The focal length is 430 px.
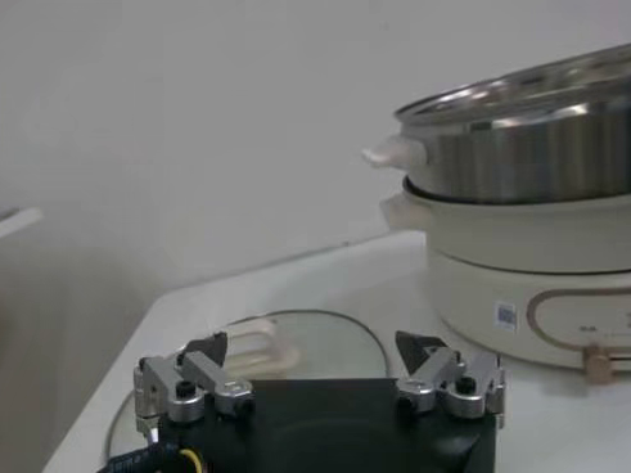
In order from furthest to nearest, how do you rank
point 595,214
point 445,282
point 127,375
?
1. point 127,375
2. point 445,282
3. point 595,214

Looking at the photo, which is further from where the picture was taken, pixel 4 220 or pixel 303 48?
pixel 303 48

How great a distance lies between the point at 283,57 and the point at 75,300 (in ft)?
1.868

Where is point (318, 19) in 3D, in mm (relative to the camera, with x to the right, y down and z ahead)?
(3, -325, 641)

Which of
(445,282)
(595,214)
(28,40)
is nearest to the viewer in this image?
(595,214)

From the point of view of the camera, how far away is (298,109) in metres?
0.679

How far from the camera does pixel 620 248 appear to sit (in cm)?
29.8

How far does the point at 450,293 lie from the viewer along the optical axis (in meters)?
0.403

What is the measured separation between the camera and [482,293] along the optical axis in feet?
1.204

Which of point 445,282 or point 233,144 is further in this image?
point 233,144

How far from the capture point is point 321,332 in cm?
49.4

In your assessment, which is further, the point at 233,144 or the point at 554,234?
the point at 233,144

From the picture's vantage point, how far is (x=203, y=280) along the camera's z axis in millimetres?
761

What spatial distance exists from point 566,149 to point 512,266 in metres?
0.097

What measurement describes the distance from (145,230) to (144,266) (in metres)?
0.068

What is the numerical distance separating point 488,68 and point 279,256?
1.481 feet

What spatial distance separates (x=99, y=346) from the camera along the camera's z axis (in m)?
0.789

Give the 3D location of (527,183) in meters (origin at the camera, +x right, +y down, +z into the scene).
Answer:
(0.147, -0.037, 0.305)

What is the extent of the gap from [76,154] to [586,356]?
730 mm

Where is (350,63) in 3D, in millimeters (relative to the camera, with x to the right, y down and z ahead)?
(52, -266, 663)

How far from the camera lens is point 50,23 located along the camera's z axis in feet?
2.028

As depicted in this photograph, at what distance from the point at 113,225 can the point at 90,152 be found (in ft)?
0.421

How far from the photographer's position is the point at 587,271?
311mm
